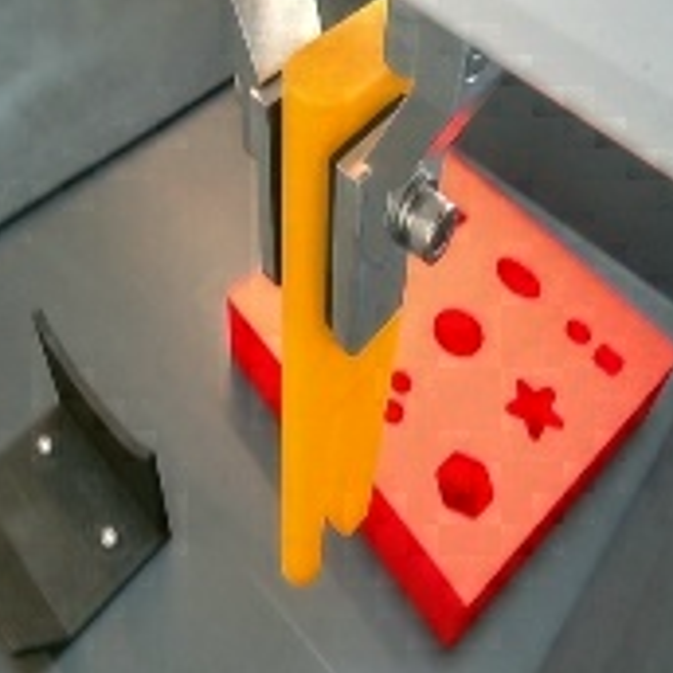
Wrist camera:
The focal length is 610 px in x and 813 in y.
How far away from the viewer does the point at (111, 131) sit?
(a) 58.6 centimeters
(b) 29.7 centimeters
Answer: a
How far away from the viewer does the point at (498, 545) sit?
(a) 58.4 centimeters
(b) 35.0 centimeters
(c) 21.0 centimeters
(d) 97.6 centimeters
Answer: b
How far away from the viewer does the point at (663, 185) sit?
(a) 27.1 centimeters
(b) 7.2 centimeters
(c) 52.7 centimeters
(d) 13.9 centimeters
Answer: c
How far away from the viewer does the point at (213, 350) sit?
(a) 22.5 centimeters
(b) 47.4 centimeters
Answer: b
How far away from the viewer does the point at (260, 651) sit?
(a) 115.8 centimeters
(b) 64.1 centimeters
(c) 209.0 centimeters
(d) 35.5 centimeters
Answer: d
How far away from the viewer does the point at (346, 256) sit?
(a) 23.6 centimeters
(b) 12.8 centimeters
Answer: b
